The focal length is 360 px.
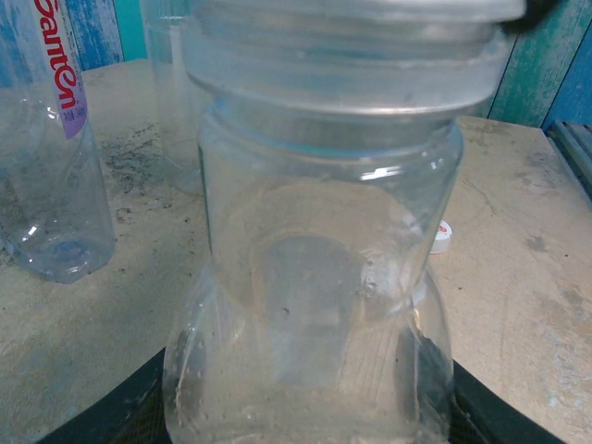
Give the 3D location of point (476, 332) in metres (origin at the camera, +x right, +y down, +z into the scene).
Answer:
(0.099, 0.061, 0.198)

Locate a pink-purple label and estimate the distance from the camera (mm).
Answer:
(70, 104), 163 mm

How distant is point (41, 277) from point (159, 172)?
0.141 meters

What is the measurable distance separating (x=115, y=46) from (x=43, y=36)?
0.609 meters

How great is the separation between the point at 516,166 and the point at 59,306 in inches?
17.16

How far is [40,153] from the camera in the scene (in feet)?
0.541

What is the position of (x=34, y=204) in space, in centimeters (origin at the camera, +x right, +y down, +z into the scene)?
(-13.2, -0.9, 17.9)

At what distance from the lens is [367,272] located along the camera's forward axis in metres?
0.222

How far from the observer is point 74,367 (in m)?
0.163

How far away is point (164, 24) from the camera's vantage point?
0.796ft

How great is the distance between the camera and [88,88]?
0.513 m

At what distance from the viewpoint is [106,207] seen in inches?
8.31

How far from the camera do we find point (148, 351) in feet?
0.567

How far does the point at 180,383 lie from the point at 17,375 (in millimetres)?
130

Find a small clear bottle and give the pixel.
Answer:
[315, 277]

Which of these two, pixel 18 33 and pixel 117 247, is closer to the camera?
pixel 18 33

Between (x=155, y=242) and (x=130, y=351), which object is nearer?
(x=130, y=351)

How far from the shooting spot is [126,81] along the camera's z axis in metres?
0.550

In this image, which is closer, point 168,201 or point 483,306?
point 483,306
